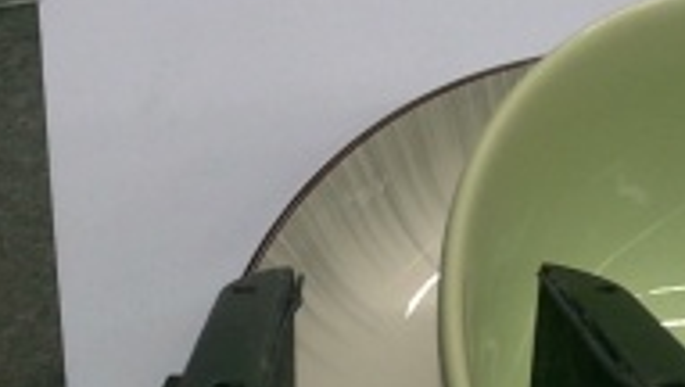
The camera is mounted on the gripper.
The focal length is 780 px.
Q: Looking at this photo, what's the depth of the point at (539,87)?
a: 3.7 inches
b: 1.8 inches
A: a
Q: Please report the distance between the lens and the point at (417,173).
a: 6.3 inches
b: 4.3 inches
A: a
Q: Tell me which of the point at (12,331) and the point at (428,1) is more distant from the lens.
a: the point at (12,331)
b: the point at (428,1)
A: a
Q: What's the depth of the point at (356,209) in this frame?
a: 18.5 inches
b: 3.4 inches
c: 6.0 inches
d: 10.5 inches
A: c
Q: What's the camera's distance to the point at (410,91)?
a: 8.0 inches
b: 5.3 inches
A: a
Q: Report the depth value at the point at (91,16).
a: 3.5 inches
b: 8.5 inches
c: 2.3 inches
d: 5.5 inches
A: b
Q: Please compute the straight-line distance between the point at (428,1) and the point at (417,173).
a: 13.0 inches
b: 3.2 inches
c: 1.6 inches
d: 6.5 inches
A: b
